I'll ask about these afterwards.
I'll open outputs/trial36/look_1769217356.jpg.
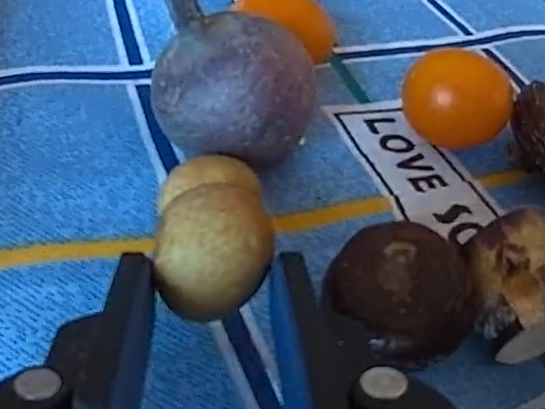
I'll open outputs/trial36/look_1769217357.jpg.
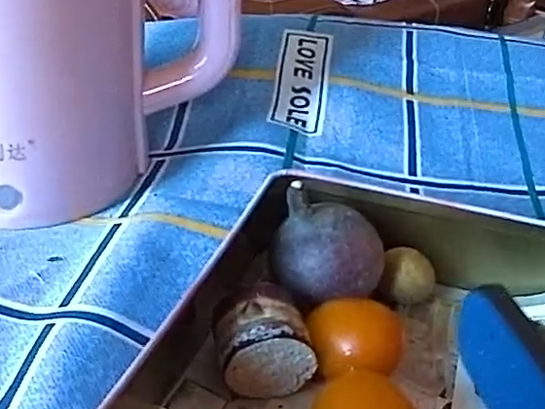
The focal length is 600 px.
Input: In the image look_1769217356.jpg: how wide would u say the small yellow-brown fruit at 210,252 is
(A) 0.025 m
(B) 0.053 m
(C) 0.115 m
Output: A
